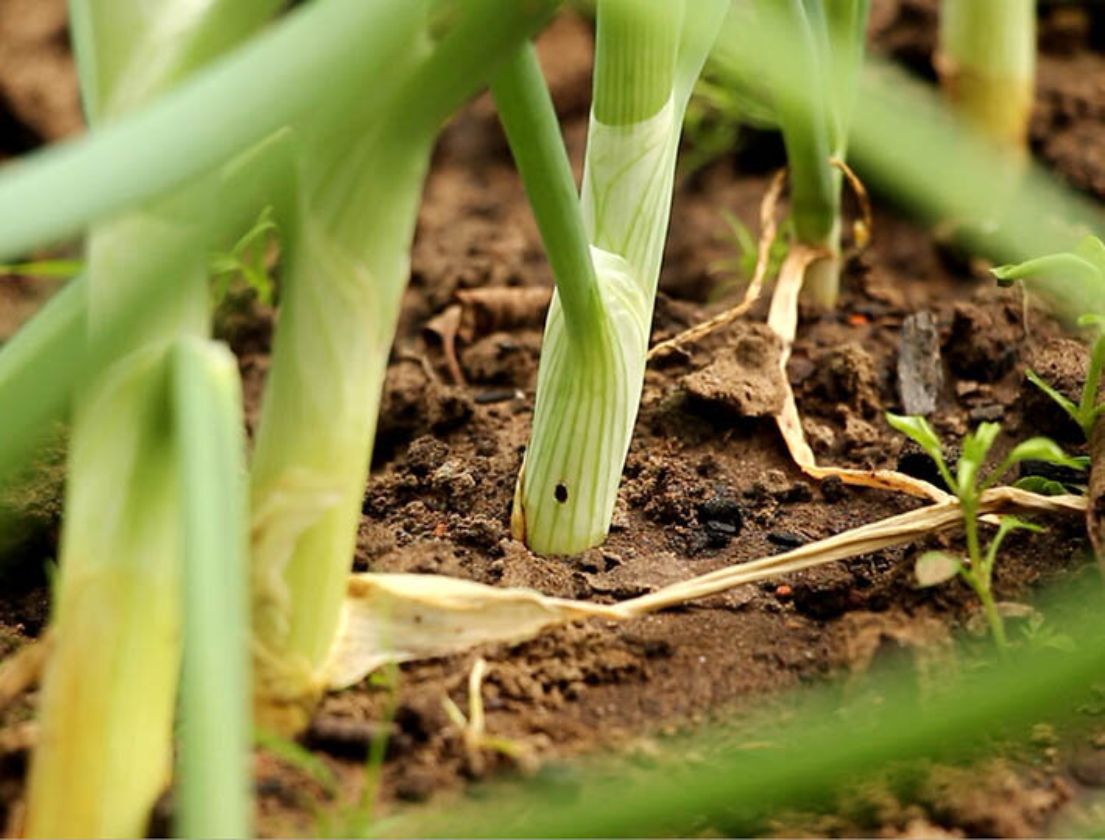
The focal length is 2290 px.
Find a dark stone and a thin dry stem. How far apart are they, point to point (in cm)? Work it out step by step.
Dark stone: at (920, 363), depth ≈ 53.7 cm
Thin dry stem: at (756, 275), depth ≈ 54.4 cm
Gap in the image plane ≈ 4.3 cm
Depth gap = 54.4 - 53.7 = 0.7 cm
Total distance = sqrt(gap in the image plane^2 + depth gap^2) = sqrt(4.3^2 + 0.7^2) = 4.4 cm
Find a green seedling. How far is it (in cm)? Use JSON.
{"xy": [968, 502], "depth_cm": 41.7}
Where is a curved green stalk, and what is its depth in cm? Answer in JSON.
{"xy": [547, 184], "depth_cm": 41.2}
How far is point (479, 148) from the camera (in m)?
0.713
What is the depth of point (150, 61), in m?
0.375
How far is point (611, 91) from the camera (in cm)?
44.3
